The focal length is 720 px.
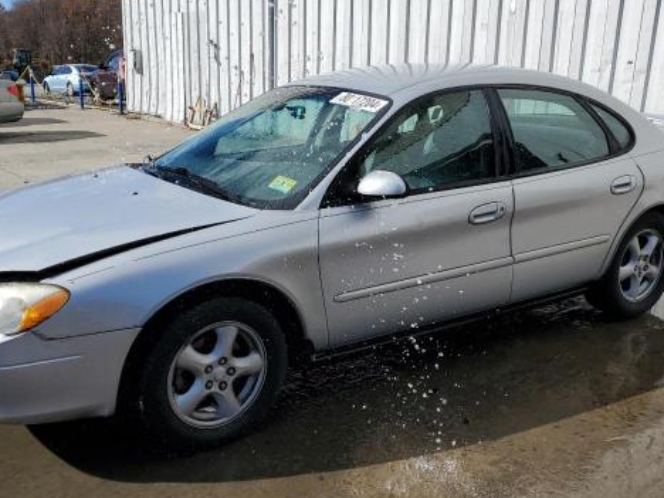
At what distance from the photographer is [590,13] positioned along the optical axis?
8.08 metres

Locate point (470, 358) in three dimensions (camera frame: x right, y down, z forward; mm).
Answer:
(758, 602, 4018)

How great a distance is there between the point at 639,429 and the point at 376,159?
5.54 ft

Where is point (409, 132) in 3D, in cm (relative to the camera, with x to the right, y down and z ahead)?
(37, -55, 349)

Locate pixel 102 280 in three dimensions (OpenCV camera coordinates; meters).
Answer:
(-0.84, 0.11, 2.60)

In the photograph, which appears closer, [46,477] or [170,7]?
[46,477]

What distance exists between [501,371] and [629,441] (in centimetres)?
80

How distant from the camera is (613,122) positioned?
430 cm

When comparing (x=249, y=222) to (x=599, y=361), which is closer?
(x=249, y=222)

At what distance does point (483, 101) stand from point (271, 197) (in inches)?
51.9

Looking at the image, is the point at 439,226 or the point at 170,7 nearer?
the point at 439,226

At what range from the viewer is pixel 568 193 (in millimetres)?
3921

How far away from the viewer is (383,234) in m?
3.23

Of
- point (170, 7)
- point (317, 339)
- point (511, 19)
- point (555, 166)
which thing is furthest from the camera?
point (170, 7)

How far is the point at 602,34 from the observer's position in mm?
8029

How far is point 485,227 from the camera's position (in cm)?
359

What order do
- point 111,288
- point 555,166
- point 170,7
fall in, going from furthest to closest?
point 170,7
point 555,166
point 111,288

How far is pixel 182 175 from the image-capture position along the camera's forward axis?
358cm

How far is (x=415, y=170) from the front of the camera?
3454 mm

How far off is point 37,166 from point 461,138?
8418mm

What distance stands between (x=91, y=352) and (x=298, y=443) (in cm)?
100

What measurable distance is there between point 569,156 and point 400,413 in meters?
1.73

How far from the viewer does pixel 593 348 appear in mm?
4195
